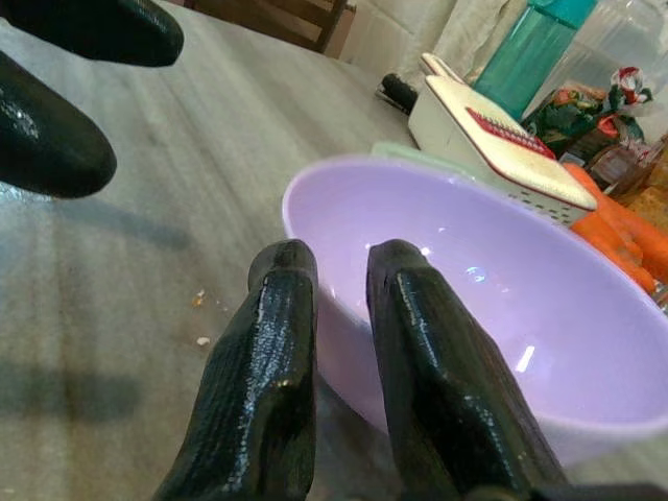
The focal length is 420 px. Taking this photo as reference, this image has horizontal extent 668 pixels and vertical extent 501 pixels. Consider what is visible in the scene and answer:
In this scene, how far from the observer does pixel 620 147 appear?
1.498ft

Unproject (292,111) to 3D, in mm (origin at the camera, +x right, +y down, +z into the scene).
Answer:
(-35, -113, 358)

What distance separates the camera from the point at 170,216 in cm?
19.2

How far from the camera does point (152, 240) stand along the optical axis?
0.575 feet

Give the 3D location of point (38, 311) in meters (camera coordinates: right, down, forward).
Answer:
(-0.094, 0.021, 0.133)

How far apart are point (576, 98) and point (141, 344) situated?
0.54 metres

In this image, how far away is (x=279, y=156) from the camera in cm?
28.0

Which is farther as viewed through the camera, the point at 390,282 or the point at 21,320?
the point at 21,320

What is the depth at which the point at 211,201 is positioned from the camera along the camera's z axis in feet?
0.70

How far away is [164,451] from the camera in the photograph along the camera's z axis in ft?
0.38

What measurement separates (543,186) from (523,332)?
0.467ft

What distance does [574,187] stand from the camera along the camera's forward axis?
0.32 metres

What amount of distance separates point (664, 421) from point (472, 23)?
842mm

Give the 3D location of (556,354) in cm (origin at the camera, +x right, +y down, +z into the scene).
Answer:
(9.6, 4.8, 18.1)

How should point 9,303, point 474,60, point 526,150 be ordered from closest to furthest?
point 9,303
point 526,150
point 474,60

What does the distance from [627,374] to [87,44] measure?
22.4 cm

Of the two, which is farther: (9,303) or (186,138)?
(186,138)

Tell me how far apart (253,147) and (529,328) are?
193 millimetres

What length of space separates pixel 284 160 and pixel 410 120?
0.22 m

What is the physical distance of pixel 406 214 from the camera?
0.21 meters

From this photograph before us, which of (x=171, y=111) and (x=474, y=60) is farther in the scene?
(x=474, y=60)

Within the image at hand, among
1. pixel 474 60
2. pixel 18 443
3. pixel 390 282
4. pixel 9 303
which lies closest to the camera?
pixel 390 282

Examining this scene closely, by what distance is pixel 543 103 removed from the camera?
52.6 centimetres
